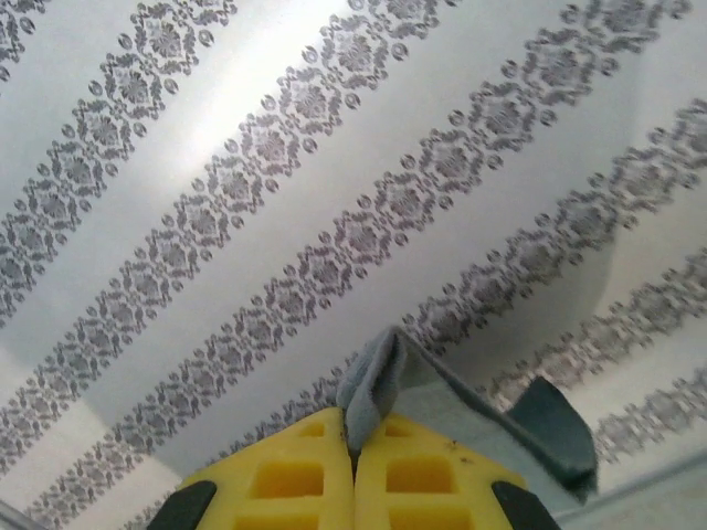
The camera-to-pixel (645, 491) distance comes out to 53.1 cm.
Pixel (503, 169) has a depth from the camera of 41.5 cm.
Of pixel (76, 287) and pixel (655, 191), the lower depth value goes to pixel (655, 191).
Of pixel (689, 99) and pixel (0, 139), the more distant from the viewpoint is pixel (0, 139).
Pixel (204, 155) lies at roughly 44.6 cm from the camera.
